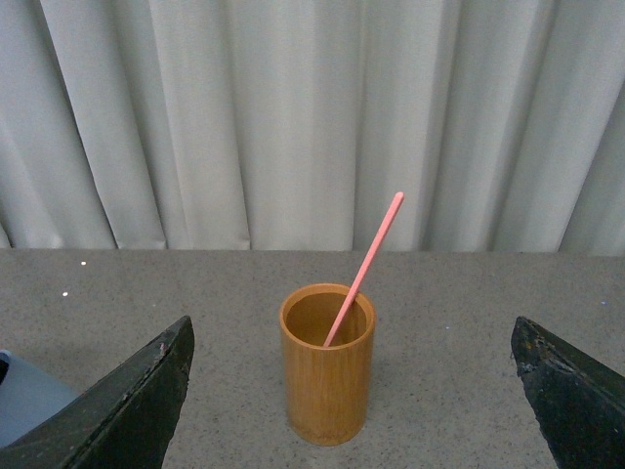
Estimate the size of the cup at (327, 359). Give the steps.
Actual span ~ 14.7 cm
Edges: (327, 283), (327, 445)
Span in pixels = 445 - 283 = 162 px
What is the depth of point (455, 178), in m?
0.626
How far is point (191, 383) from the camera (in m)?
0.418
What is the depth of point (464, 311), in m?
0.512
